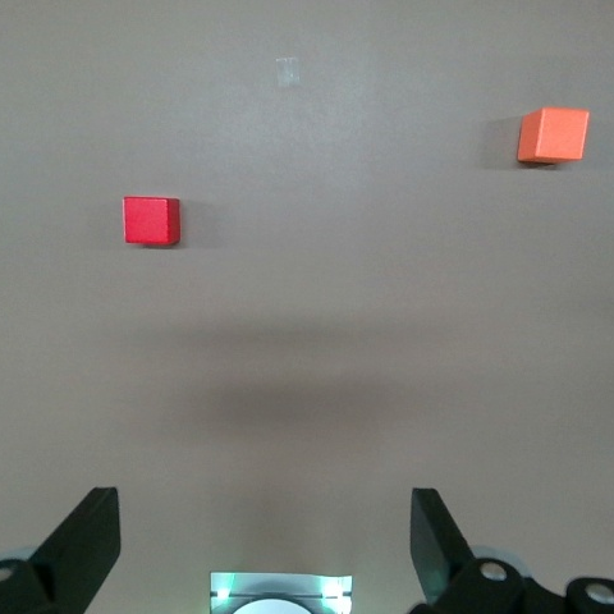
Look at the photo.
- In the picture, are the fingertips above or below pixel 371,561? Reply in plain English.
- The fingertips appear above pixel 371,561 in the picture.
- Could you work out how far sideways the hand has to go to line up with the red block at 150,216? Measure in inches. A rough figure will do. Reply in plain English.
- Compared with the fingertips, the red block at 150,216 sits off to the side by 6 in to the left.
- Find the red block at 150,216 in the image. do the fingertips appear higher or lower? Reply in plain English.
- In the image, the fingertips appear lower than the red block at 150,216.
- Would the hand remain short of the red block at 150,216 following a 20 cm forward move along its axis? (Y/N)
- Y
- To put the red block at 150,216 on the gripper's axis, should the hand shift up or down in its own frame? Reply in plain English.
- In the tool frame, pointing straight at the red block at 150,216 requires the gripper to move up.
